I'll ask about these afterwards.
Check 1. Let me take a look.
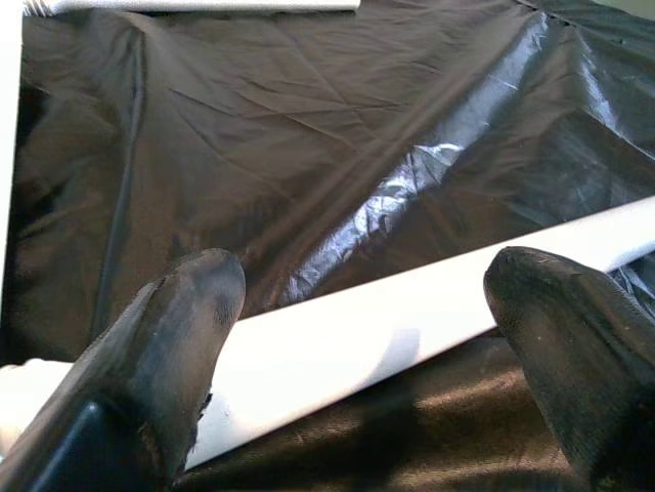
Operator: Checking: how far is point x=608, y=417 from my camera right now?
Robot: 6.3 cm.
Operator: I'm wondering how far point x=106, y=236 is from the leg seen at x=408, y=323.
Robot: 15.8 cm.
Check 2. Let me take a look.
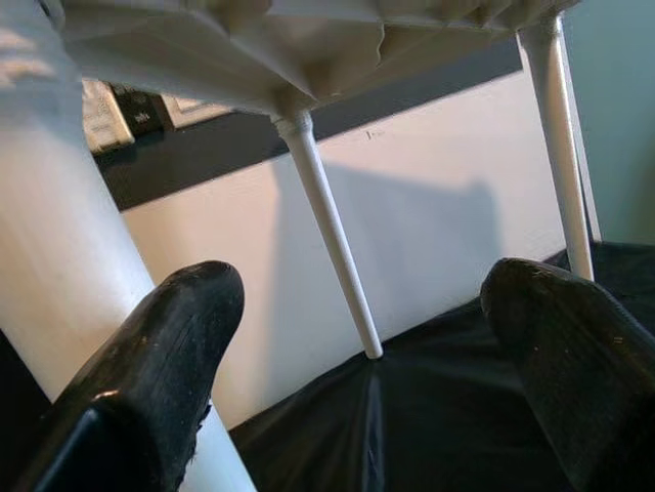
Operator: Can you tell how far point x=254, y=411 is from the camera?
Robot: 65.8 cm.
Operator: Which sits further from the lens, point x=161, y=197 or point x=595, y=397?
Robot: Point x=161, y=197.
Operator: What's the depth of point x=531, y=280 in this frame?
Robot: 8.3 cm.
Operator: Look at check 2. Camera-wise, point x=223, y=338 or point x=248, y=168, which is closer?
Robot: Point x=223, y=338.
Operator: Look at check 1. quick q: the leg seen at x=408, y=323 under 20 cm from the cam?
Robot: Yes.
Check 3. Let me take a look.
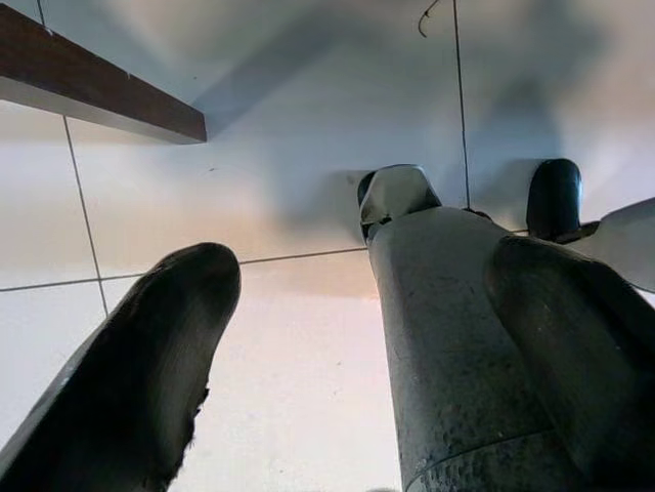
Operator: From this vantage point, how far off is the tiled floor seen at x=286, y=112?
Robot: 57.0 cm.
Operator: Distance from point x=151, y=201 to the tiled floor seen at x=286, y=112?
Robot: 22.6 cm.
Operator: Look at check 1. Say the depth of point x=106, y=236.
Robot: 21.1 cm.
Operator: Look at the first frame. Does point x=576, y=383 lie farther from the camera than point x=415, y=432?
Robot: No.
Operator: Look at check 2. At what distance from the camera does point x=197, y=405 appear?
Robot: 7.5 cm.
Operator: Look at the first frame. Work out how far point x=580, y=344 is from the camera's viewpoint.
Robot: 6.9 cm.
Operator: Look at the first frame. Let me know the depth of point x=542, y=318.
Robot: 8.0 cm.
